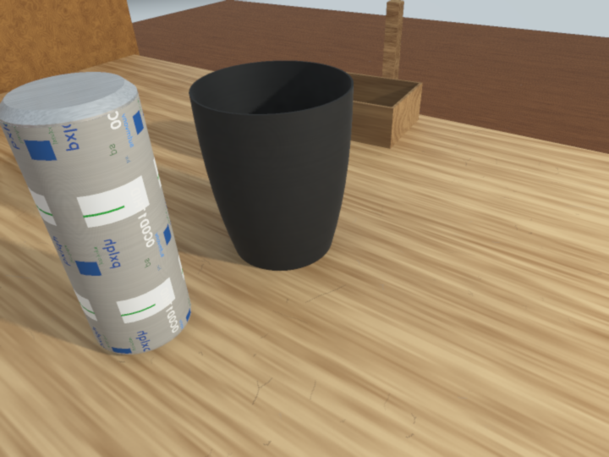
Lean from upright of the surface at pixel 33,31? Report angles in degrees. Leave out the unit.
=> 0
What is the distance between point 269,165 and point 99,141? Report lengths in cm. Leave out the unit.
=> 8.6
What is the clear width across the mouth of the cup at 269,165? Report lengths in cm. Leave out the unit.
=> 8.9
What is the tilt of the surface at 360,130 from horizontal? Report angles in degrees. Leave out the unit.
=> 90
